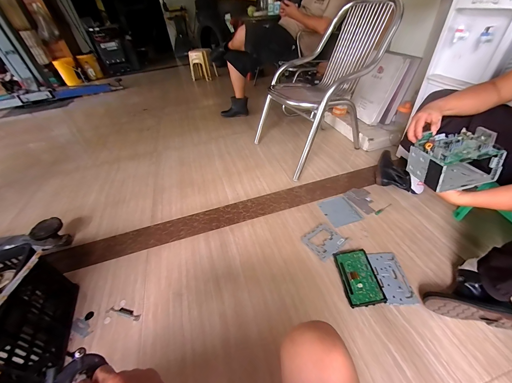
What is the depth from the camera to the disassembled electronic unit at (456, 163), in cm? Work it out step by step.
Opposite edges: (407, 164), (506, 155)
Actual span across the line of sight ~ 31.5 cm
Apparent span = sqrt((506 - 407)**2 + (164 - 155)**2) = 99 px
Focal length ~ 230 px
Depth = focal length * actual span / apparent span = 230 * 31.5 / 99 = 73.2 cm
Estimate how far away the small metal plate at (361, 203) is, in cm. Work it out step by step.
Opposite edges: (348, 190), (374, 212)
Actual span across the line of sight ~ 17.3 cm
Apparent span = sqrt((374 - 348)**2 + (212 - 190)**2) = 34 px
Depth = focal length * actual span / apparent span = 230 * 17.3 / 34 = 117.0 cm
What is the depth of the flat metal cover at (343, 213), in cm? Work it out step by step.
Opposite edges: (317, 204), (363, 217)
Actual span across the line of sight ~ 23.3 cm
Apparent span = sqrt((363 - 317)**2 + (217 - 204)**2) = 48 px
Depth = focal length * actual span / apparent span = 230 * 23.3 / 48 = 111.6 cm
